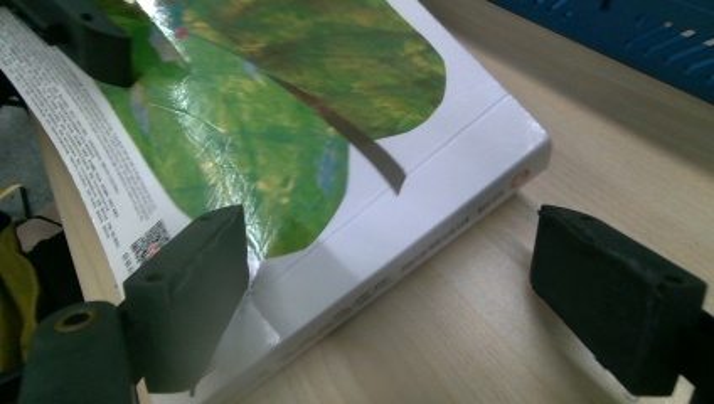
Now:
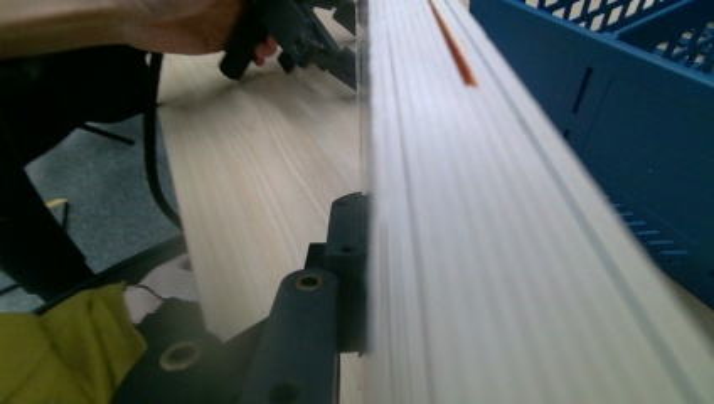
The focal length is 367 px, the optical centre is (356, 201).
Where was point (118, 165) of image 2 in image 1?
hidden
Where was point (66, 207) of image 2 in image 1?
[23, 192]
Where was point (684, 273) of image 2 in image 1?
[579, 26]
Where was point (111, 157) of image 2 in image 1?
hidden
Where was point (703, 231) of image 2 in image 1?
out of view
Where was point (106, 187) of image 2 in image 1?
hidden
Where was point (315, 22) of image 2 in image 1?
out of view
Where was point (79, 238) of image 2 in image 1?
hidden
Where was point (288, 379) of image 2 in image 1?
on the gripper
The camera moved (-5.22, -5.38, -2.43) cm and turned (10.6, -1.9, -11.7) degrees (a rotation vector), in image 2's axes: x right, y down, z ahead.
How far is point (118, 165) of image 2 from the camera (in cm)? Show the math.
Match in image 1: hidden, so can't triangulate
Depth ≈ 162.2 cm
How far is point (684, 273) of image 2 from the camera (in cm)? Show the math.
Match in image 1: (579, 26)
Lens distortion: small
Without the rotation = (579, 26) rotated by (-10.6, 1.9, 11.7) degrees = (606, 147)
Parallax in y = 147 − 273 = -126 px
Pixels from centre = 147 − 201 = -54 px
Depth = (focal length × move down − pixels from centre × move ahead) / parallax = (367 × (-5.38) − (-54) × (-2.43)) / (-126) = (-1974.46 − 131.22) / (-126) = -2105.68 / (-126) = 16.7 cm
